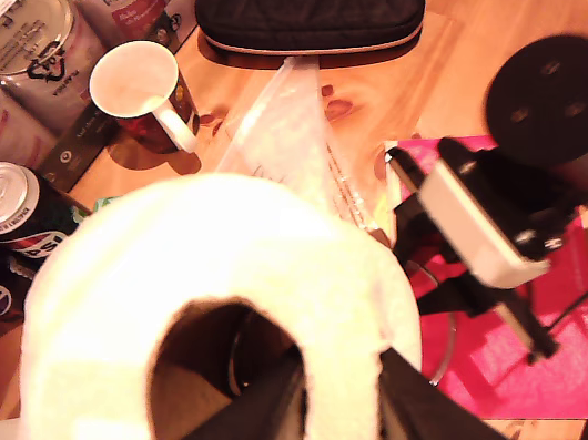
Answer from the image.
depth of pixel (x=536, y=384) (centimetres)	39
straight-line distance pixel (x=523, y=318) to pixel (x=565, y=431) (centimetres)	15
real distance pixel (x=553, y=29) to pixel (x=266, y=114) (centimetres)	31
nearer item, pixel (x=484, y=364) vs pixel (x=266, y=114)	pixel (x=484, y=364)
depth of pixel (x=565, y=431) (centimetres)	38
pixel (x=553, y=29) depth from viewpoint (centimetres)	52
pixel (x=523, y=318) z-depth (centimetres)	30
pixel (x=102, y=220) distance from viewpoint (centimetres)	11
